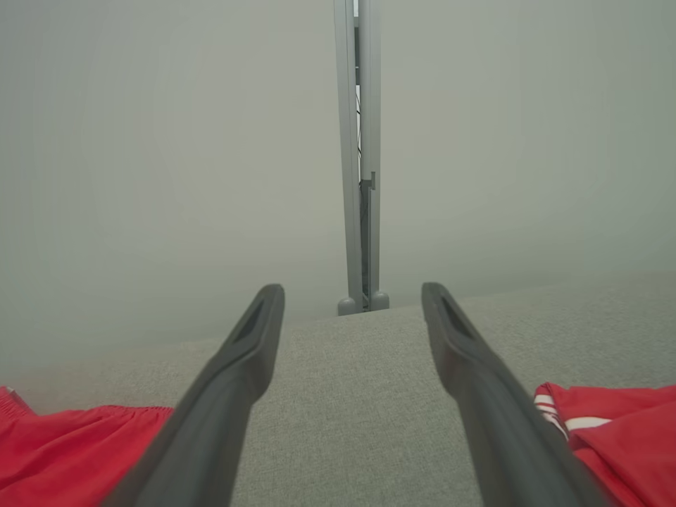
> What's the extra depth of the spot at pixel (637, 48) beyond the spot at pixel (617, 386) in inches? Reply in plain English.
Roughly 13.7 inches farther from the camera.
> which one closer to camera, the spot at pixel (493, 109) or the spot at pixel (203, 38)? Reply in plain English.
the spot at pixel (203, 38)
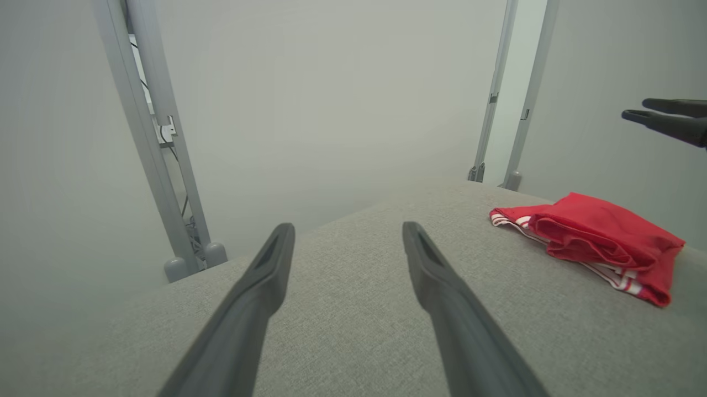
> which one closer to camera, the spot at pixel (467, 306) or the spot at pixel (111, 186)? Reply in plain English.
the spot at pixel (467, 306)
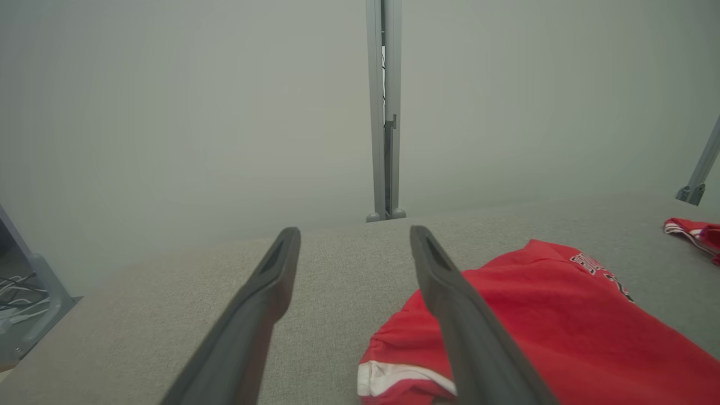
> which one closer to camera, the spot at pixel (540, 293) or the spot at pixel (84, 266)? Reply in plain English.
the spot at pixel (540, 293)
